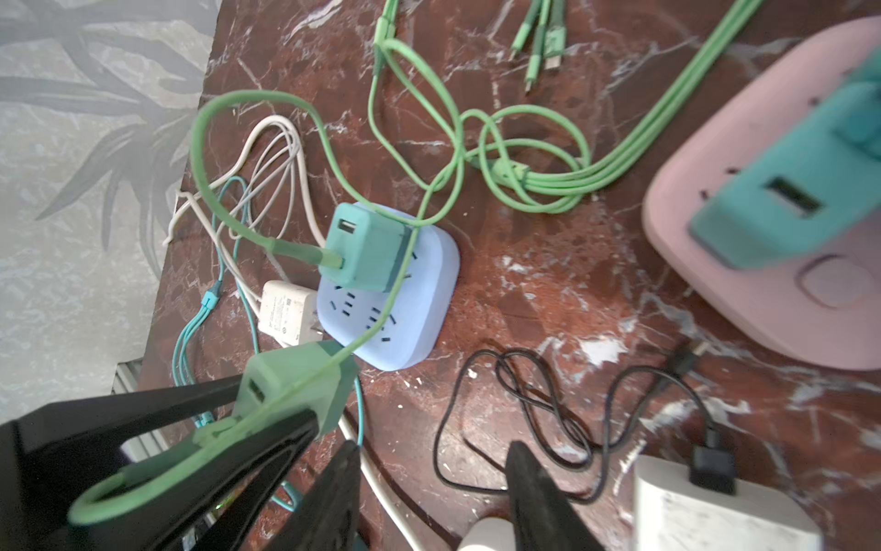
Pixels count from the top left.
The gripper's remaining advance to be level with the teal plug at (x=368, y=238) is 93 mm.
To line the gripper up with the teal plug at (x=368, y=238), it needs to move 30 mm to the left.
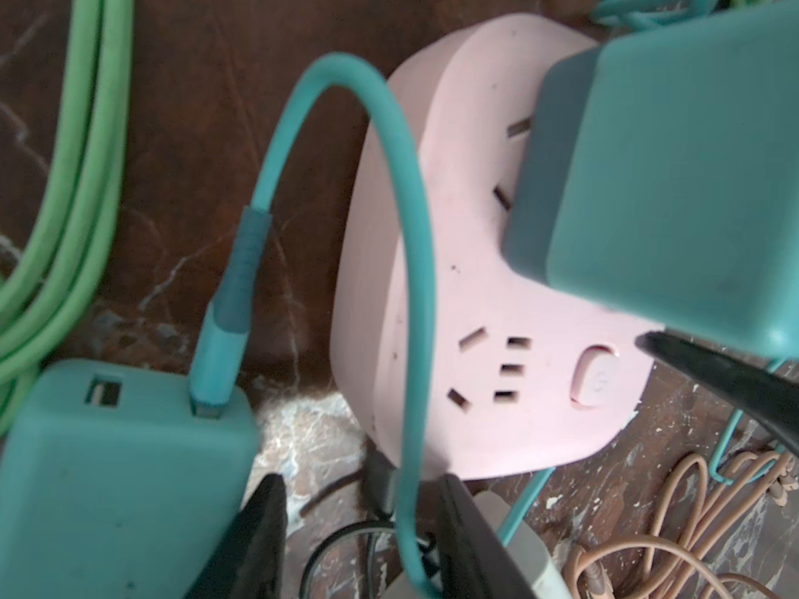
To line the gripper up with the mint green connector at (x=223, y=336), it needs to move 25 mm to the left.
